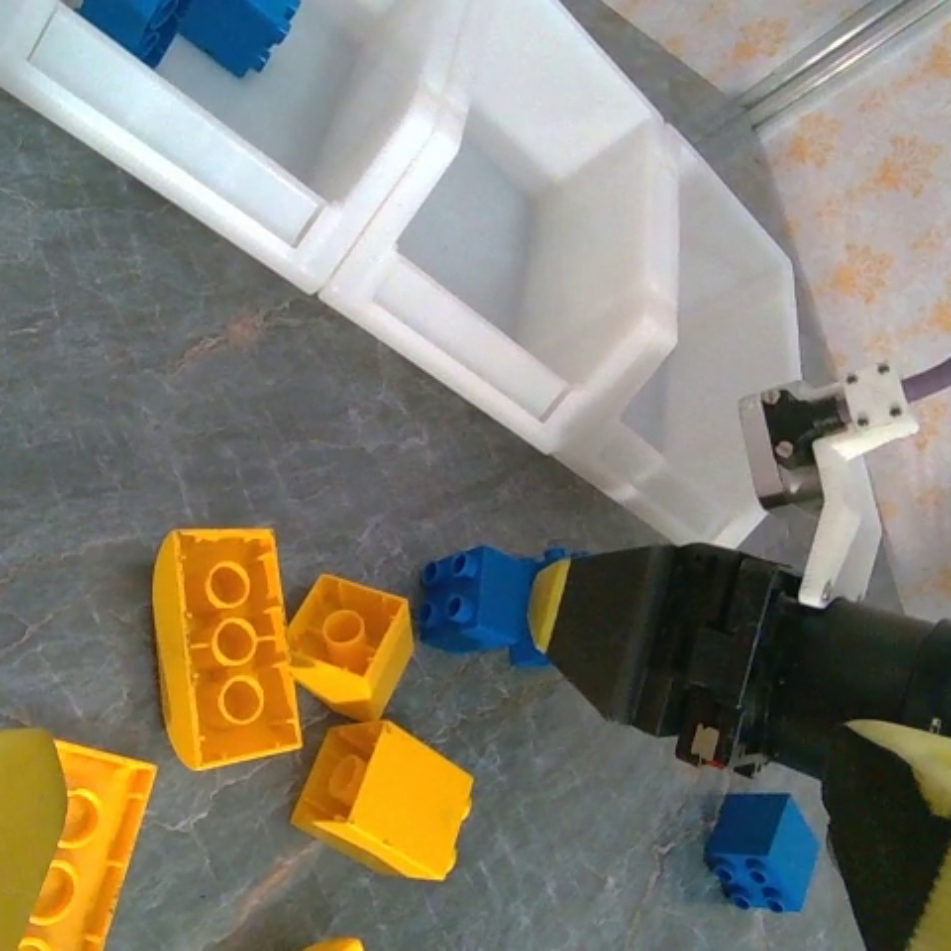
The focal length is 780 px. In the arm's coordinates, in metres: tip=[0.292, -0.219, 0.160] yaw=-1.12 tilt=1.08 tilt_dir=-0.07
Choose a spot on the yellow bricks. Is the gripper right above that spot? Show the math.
Yellow bricks: pixel (224, 642)
Spot straight below the gripper: (47, 800)
Gap right in the picture ≈ 0.035 m
Gap up in the picture ≈ 0.042 m
Picture right, in the arm's axes = (cos(yaw), sin(yaw)) = (cos(-1.12), sin(-1.12)) = (0.436, -0.900)
Picture up, in the arm's axes = (-sin(yaw), cos(yaw)) = (0.900, 0.436)
Move = gap right * picture right + gap up * picture up = 0.035 * (0.436, -0.900) + 0.042 * (0.900, 0.436) = (0.053, -0.013) m
New position = tip + move = (0.292, -0.219) + (0.053, -0.013) = (0.345, -0.232) m
Length of the move = sqrt(0.053^2 + (-0.013)^2) = 0.055 m
Lined up (within 0.02 m)? 0.055 >= 0.02, so no
